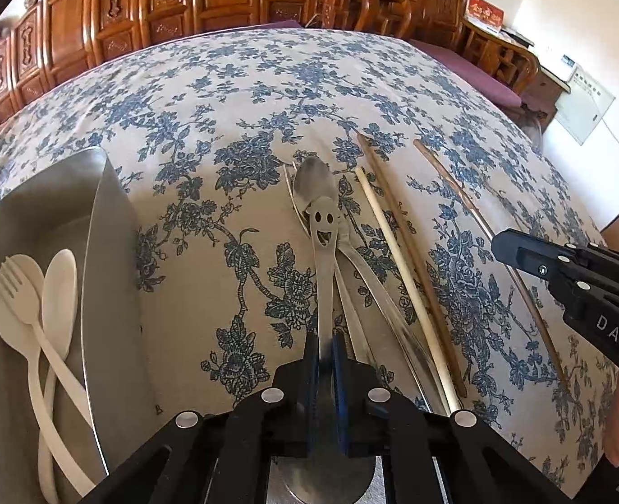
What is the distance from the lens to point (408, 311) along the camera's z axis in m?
0.143

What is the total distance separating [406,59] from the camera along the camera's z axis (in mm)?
401

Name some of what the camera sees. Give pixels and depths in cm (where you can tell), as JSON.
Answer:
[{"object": "cream fork", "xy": [16, 291]}, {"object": "steel tray", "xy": [101, 282], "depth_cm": 9.1}, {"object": "cream spoon", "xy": [57, 291]}]

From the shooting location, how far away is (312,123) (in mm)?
228

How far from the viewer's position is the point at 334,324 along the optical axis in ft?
0.443

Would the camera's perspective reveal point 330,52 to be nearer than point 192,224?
No

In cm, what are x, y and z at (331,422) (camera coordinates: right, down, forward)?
(0.9, 7.6, 10.7)

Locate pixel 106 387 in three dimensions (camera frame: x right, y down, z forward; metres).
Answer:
(-0.072, 0.045, 0.068)

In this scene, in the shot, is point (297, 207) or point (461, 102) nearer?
point (297, 207)

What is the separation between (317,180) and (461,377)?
145mm

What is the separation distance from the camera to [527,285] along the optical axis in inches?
6.33

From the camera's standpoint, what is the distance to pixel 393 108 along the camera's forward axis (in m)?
0.266

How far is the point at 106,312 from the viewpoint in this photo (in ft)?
0.291

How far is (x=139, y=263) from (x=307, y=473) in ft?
0.474

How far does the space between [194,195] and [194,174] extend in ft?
0.077

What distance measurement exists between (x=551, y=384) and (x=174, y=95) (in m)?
0.440

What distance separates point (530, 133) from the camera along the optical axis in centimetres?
111.8

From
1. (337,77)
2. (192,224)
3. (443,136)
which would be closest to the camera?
(192,224)
